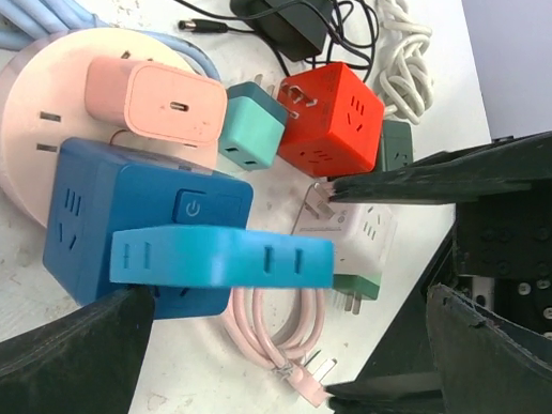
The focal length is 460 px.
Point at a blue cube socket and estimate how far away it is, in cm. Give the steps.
Position in the image: (257, 113)
Endpoints: (246, 169), (259, 88)
Apparent size = √((259 − 246)² + (169 − 88)²) = 82 px
True size ≈ 5.4 cm
Depth = focal length × true size ÷ apparent size = 460 × 5.4 ÷ 82 = 30.3 cm
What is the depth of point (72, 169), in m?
0.177
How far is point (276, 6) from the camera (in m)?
0.309
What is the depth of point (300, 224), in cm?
36.1
